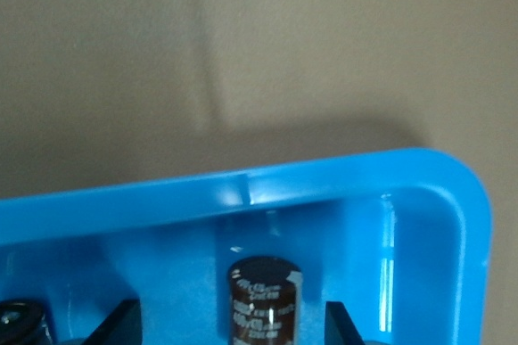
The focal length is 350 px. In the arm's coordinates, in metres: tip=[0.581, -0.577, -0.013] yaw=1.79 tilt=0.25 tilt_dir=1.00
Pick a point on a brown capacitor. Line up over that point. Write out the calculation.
Brown capacitor: pixel (262, 322)
Spot straight below the gripper: (232, 323)
Error right in the image ≈ 0.007 m
Error up in the image ≈ 0.024 m
Image right, in the arm's axes = (cos(yaw), sin(yaw)) = (cos(1.79), sin(1.79)) = (-0.217, 0.976)
Image up, in the arm's axes = (-sin(yaw), cos(yaw)) = (-0.976, -0.217)
Move = error right × image right + error up × image up = 0.007 × (-0.217, 0.976) + 0.024 × (-0.976, -0.217) = (-0.025, 0.002) m
New position = tip + move = (0.581, -0.577) + (-0.025, 0.002) = (0.556, -0.575) m
Length of the move = √((-0.025)² + 0.002²) = 0.025 m
Lined up before moving (within 0.02 m)? 0.025 ≥ 0.02, so no
